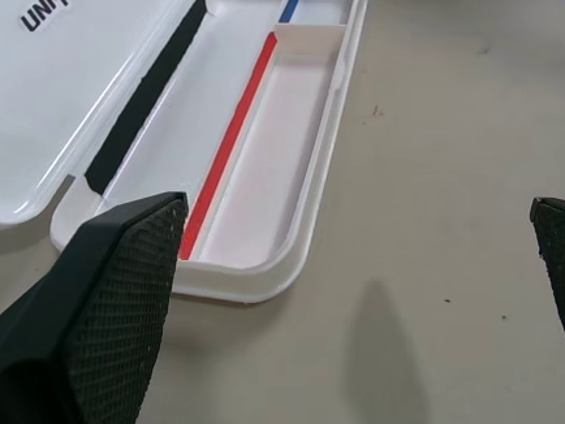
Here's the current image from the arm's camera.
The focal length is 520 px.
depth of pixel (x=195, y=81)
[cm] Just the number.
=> 23.5
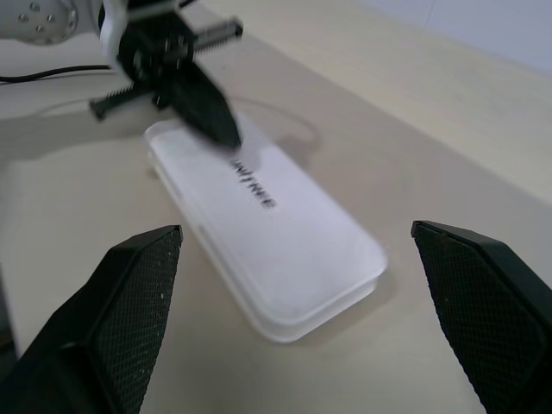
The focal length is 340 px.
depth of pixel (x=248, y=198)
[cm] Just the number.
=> 23.3
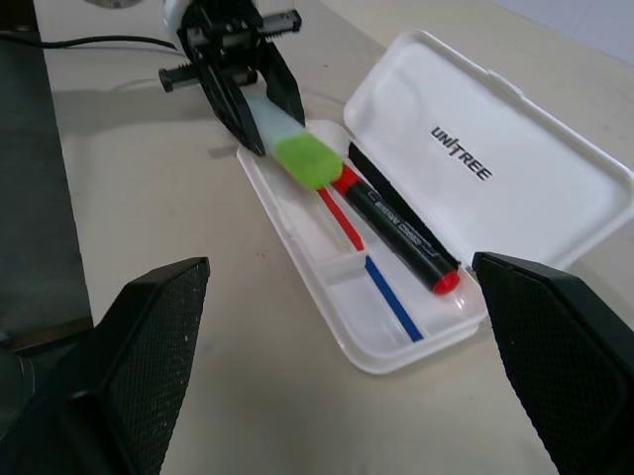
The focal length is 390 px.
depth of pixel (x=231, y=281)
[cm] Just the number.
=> 21.8
